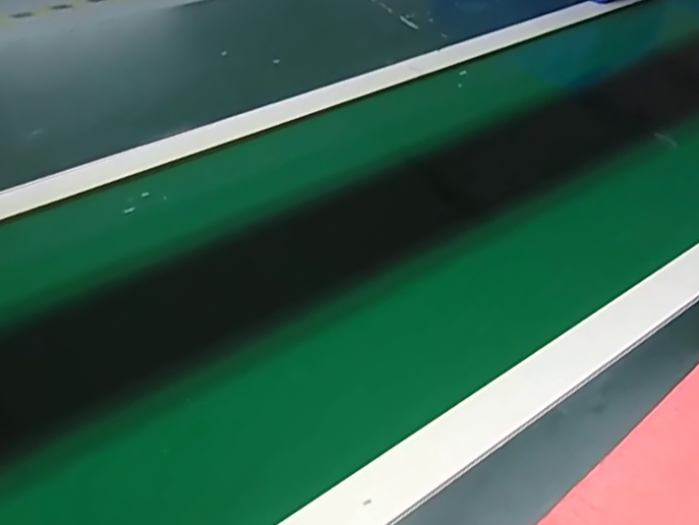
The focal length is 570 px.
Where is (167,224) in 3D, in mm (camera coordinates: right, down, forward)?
(-187, -40, 597)

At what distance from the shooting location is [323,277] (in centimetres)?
66.5

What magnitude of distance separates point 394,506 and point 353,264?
1.138 ft

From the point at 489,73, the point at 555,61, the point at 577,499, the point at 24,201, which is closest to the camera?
the point at 577,499

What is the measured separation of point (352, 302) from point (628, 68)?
0.87 metres

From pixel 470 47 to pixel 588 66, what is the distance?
372 mm

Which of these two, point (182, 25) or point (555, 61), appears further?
point (555, 61)

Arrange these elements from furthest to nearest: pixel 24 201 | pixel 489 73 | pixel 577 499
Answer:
1. pixel 489 73
2. pixel 24 201
3. pixel 577 499

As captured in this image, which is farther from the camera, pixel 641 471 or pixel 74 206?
pixel 74 206

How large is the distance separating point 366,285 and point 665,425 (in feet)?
1.22

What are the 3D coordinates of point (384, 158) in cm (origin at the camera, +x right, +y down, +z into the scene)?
(4.6, -13.4, 72.5)

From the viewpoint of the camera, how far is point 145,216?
59.1cm

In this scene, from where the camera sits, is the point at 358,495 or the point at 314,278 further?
the point at 314,278

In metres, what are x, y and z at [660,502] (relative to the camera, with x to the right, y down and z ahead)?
(0.208, 0.161, 0.373)

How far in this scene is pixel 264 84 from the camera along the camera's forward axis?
2.476 ft

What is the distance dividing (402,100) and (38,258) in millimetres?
461

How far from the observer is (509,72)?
0.92m

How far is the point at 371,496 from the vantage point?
38.5 cm

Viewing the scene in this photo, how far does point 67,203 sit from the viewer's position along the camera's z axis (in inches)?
22.66

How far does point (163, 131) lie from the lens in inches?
27.72

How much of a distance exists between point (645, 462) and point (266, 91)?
60.2cm

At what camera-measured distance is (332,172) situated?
69.0 centimetres

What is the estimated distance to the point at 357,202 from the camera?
704 millimetres
